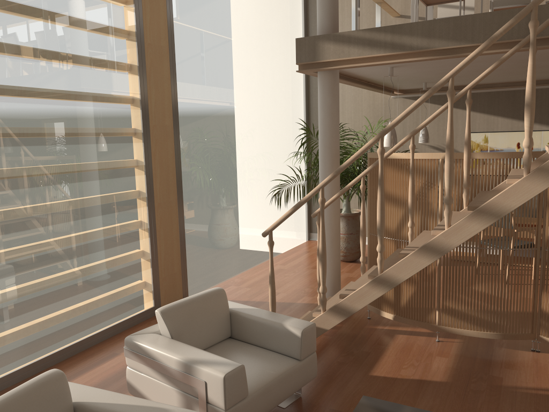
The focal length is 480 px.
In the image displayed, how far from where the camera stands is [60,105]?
12.7ft

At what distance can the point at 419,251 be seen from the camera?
303cm

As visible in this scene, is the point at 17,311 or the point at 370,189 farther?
the point at 370,189

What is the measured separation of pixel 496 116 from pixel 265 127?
130 inches

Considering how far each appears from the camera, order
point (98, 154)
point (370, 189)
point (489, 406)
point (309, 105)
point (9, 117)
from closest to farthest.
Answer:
1. point (489, 406)
2. point (9, 117)
3. point (98, 154)
4. point (370, 189)
5. point (309, 105)

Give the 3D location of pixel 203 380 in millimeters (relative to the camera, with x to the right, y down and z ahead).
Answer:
(-384, 948, 2590)

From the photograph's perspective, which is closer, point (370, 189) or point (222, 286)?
point (370, 189)

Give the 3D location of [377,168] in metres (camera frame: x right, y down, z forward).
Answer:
(0.96, -0.35, 4.40)

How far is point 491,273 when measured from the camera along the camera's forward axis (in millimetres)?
3889

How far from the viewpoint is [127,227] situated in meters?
4.57

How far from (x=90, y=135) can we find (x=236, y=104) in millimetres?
2428

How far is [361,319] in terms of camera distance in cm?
469

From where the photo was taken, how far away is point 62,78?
388 cm

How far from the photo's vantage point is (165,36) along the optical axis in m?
4.93

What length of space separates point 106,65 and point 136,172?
3.34ft

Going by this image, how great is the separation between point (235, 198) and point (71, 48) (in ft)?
9.40

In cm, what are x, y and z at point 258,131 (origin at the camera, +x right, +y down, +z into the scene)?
(-23, -105, 670)

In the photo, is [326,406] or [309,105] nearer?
[326,406]

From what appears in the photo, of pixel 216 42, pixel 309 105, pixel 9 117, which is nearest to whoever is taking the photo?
pixel 9 117

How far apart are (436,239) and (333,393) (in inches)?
52.2

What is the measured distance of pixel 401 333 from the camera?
14.2 feet

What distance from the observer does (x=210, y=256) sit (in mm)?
5814

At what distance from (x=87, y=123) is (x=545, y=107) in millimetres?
5857
